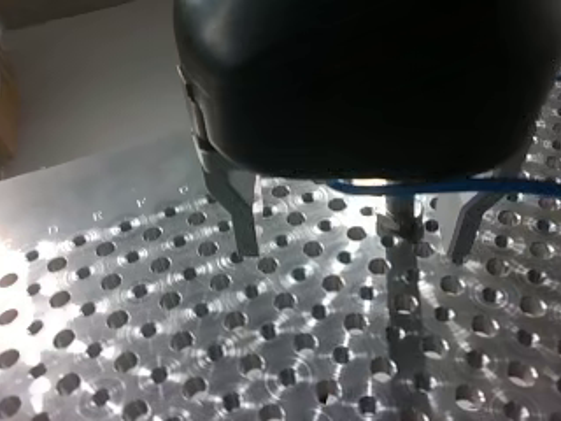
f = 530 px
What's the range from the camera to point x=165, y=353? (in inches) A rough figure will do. Estimated at 8 in.
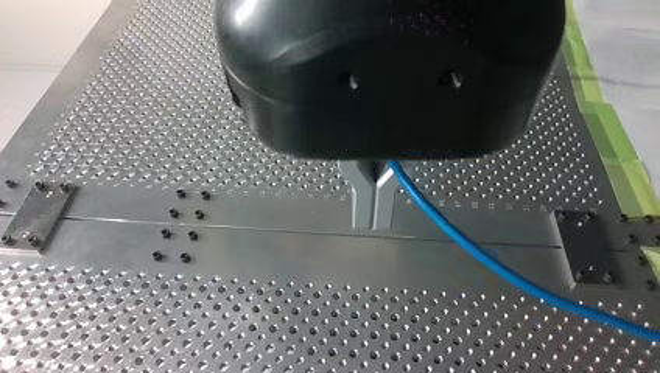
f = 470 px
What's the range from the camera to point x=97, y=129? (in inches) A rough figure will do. Estimated at 26 in.
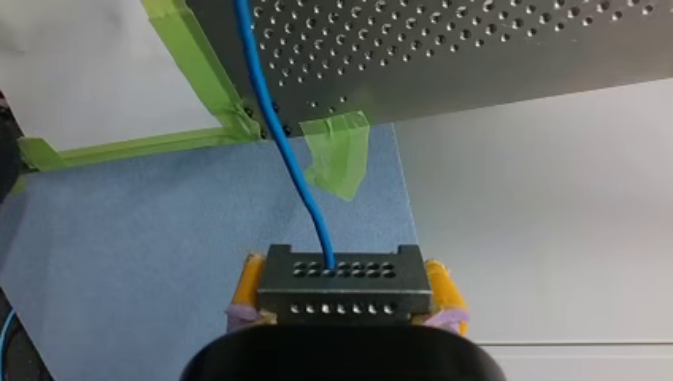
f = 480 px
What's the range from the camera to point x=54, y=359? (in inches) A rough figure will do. Estimated at 32 in.
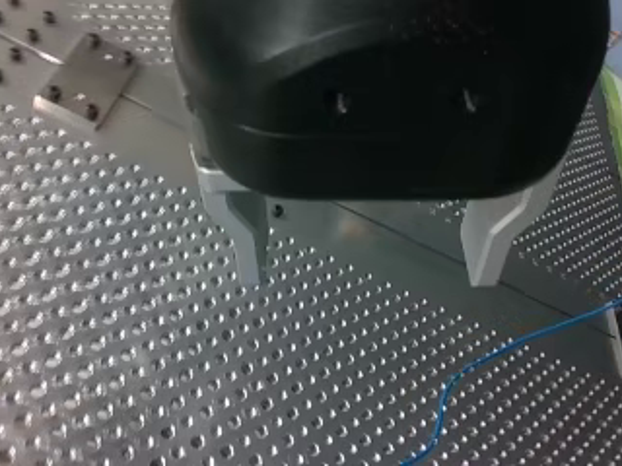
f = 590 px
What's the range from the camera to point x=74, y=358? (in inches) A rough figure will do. Estimated at 14 in.
